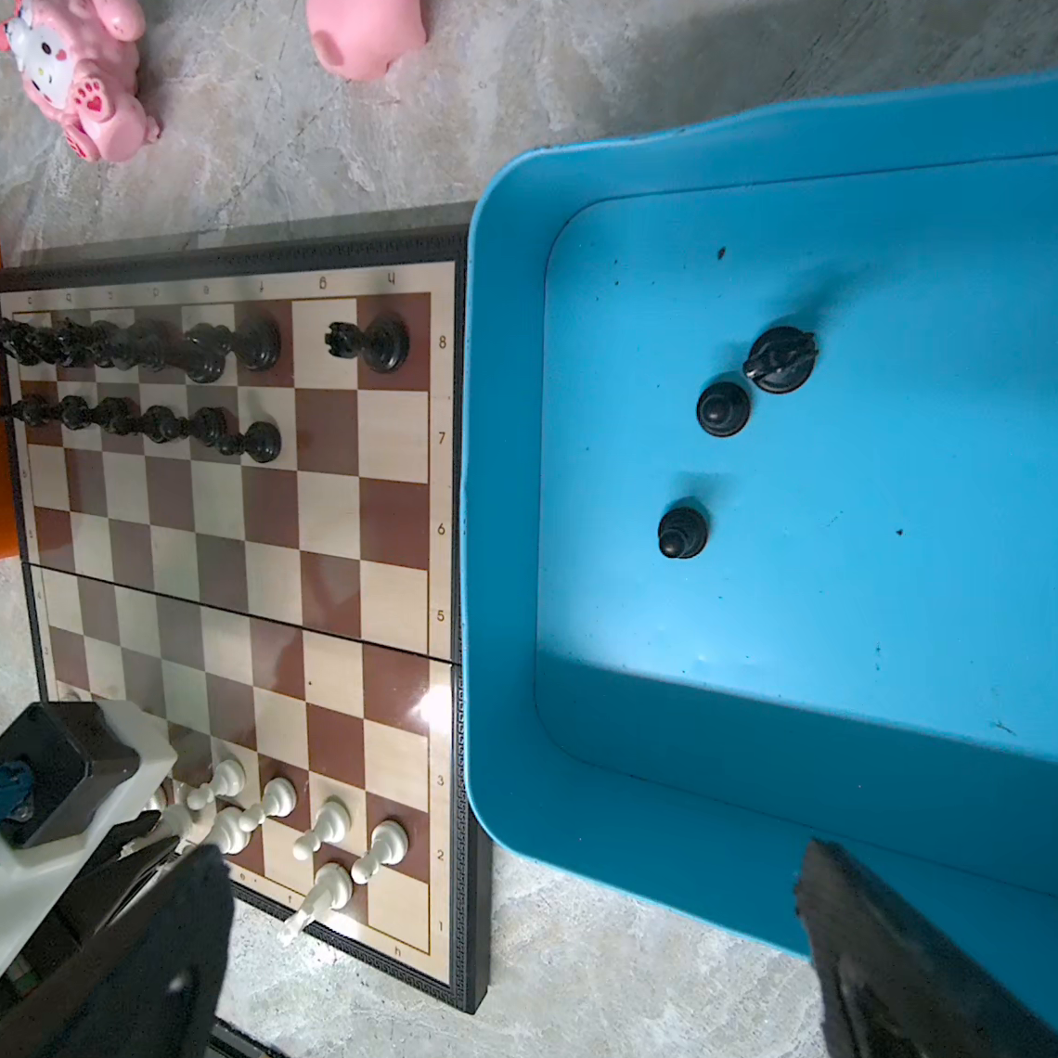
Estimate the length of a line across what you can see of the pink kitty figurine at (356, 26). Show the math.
Real size ≈ 3.8 cm
Endpoints: (309, 26), (423, 26)
Size in pixels = 423 - 309 = 114 px
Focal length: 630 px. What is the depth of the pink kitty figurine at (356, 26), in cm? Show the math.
Depth = focal length × real size / size in pixels = 630 × 3.8 / 114 = 21.0 cm
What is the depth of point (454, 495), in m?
0.224
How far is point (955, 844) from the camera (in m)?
0.184
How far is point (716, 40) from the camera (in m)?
0.183
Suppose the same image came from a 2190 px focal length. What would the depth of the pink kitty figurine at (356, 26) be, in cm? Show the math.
Depth = focal length × real size / size in pixels = 2190 × 3.8 / 114 = 73.0 cm
